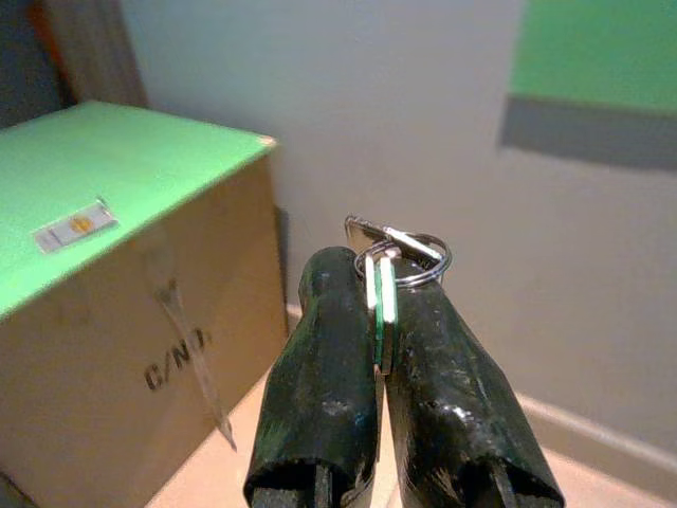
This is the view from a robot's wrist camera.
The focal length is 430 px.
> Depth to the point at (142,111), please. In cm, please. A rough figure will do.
79 cm
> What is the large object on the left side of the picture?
It is a large brown cardboard box with a green top.
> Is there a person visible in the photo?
No, nobody is visible
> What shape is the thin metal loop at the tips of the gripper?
Round, like a ring
